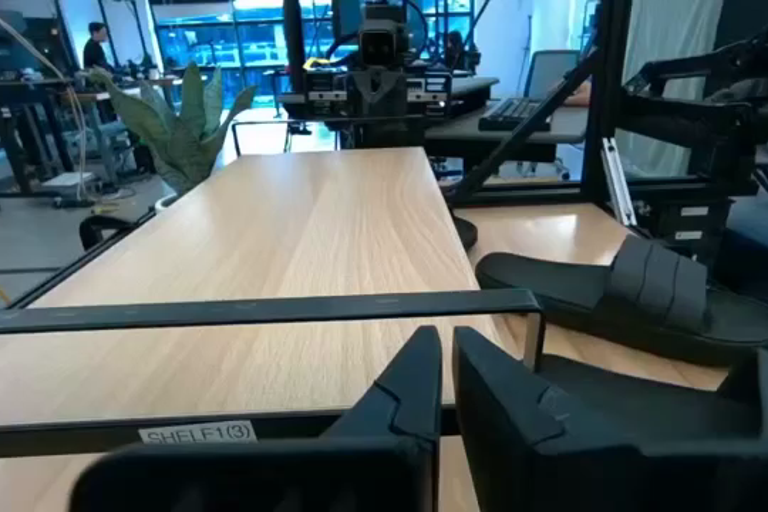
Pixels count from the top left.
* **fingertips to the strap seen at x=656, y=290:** 13.8 inches
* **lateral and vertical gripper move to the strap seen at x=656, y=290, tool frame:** right by 8.1 inches, then down by 4.0 inches
